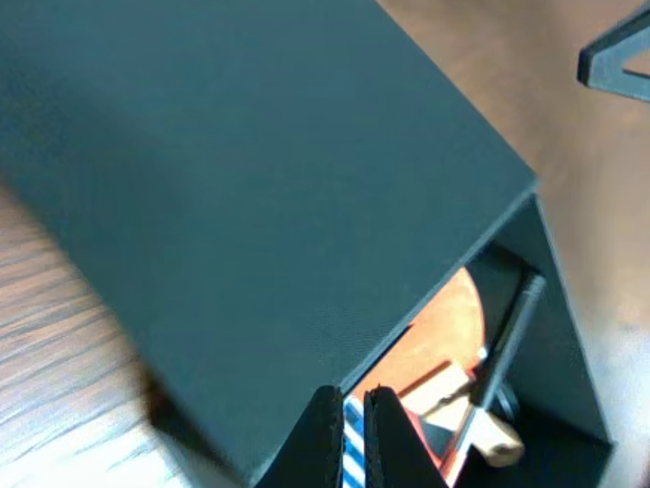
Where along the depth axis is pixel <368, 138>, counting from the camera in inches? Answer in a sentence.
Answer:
I'd estimate 7.9 inches.
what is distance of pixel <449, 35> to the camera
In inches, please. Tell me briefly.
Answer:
Estimated at 13.3 inches.
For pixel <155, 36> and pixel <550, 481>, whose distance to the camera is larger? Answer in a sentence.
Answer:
That would be pixel <550, 481>.
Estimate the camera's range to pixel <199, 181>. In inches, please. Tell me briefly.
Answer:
Estimated at 6.3 inches.
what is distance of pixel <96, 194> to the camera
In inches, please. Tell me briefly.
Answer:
Looks like 5.8 inches.
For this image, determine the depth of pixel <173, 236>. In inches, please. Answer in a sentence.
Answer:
I'd estimate 5.9 inches.
